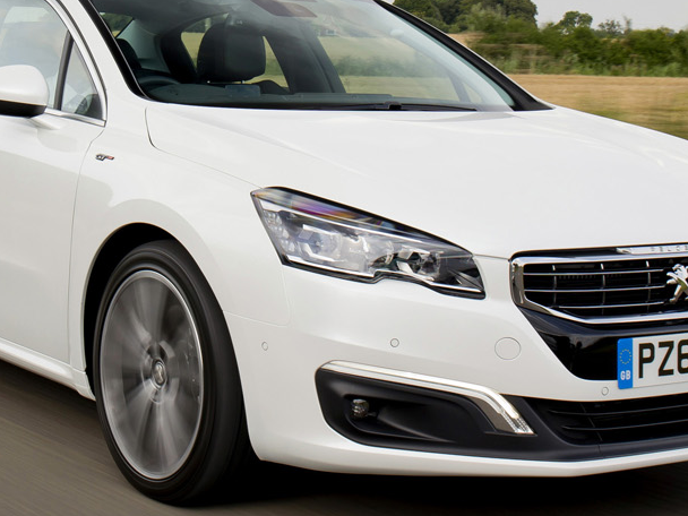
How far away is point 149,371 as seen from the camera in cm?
443

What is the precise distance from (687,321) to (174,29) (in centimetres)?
212

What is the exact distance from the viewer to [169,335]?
4.36 m

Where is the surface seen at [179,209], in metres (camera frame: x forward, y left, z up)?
(4.24, 0.47, 0.14)

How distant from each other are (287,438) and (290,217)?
584mm

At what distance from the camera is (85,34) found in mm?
5078

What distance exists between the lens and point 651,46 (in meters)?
22.6

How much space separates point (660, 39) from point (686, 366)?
1913cm

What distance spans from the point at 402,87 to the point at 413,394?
1864 mm

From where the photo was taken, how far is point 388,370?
388 centimetres

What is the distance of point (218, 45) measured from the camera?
525cm

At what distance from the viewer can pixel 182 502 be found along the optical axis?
4.30 meters

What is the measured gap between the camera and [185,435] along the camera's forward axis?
430 centimetres

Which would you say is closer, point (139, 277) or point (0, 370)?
point (139, 277)

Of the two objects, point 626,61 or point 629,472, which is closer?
point 629,472

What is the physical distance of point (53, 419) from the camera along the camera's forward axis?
17.6ft

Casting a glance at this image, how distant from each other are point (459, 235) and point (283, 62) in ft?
5.72

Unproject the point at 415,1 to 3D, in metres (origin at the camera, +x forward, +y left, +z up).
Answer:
(18.57, -0.89, 3.19)

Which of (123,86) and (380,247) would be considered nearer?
(380,247)

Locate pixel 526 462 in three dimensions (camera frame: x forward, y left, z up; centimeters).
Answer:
(391, -46, -52)

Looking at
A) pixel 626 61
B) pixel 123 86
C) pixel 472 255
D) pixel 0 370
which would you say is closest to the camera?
pixel 472 255

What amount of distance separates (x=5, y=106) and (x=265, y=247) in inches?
54.1

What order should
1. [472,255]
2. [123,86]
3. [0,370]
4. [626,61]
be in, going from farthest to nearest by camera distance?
[626,61], [0,370], [123,86], [472,255]
